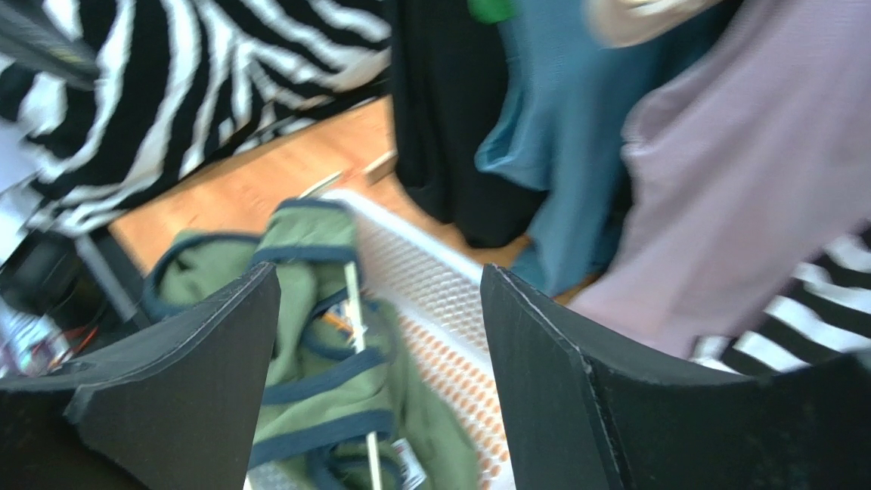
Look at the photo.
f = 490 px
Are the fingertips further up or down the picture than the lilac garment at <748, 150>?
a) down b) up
a
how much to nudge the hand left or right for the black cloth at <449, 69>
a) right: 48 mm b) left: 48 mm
a
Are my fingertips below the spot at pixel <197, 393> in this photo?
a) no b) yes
a
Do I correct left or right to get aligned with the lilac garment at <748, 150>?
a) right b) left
a
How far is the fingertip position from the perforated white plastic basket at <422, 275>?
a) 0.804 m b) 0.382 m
b
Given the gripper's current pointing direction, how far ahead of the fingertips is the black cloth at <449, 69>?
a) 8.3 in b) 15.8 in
a
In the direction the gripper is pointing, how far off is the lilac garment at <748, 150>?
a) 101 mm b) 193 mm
a
